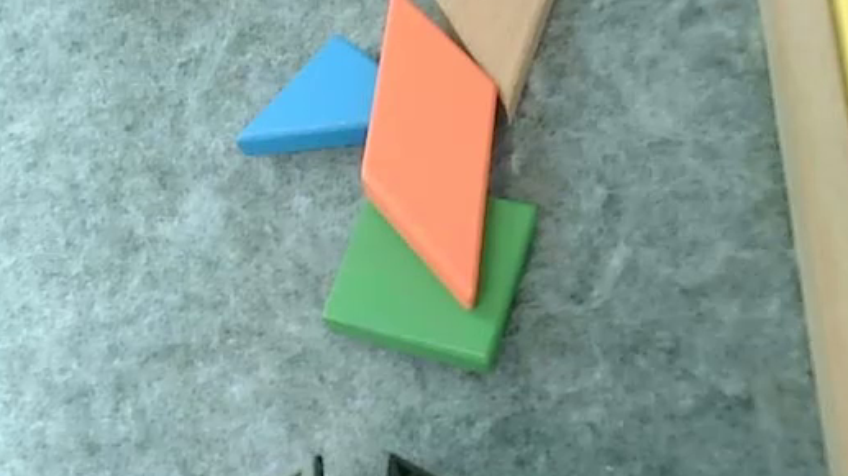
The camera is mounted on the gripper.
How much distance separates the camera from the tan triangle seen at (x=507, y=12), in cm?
15.1 centimetres

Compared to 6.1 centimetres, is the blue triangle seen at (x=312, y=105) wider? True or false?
false

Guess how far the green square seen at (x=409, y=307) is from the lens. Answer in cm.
13.6 centimetres

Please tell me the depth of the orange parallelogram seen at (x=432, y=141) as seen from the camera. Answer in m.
0.141 metres

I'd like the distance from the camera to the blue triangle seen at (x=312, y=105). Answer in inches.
5.9 inches

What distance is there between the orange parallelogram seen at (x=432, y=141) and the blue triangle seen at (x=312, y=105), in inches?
1.1 inches

